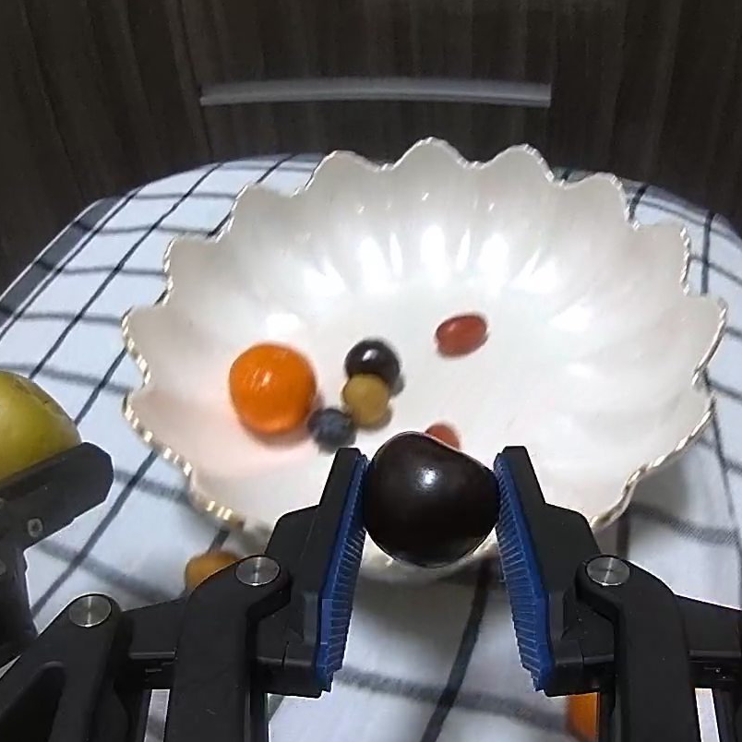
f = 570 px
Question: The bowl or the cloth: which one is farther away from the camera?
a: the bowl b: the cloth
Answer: a

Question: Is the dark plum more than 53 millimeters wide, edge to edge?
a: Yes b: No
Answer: b

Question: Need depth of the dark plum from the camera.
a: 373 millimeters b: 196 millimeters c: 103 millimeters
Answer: c

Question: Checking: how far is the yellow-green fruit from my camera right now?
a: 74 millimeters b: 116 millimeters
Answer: b

